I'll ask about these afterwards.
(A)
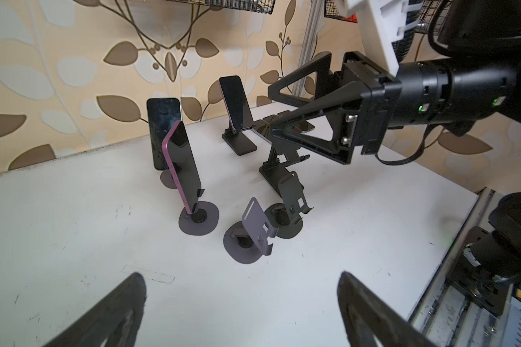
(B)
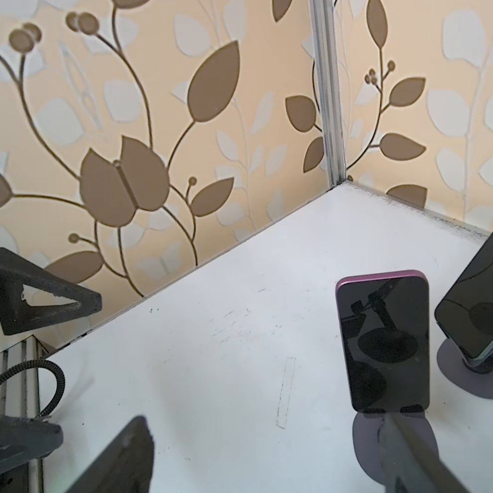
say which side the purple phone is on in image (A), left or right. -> left
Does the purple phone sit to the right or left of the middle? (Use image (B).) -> right
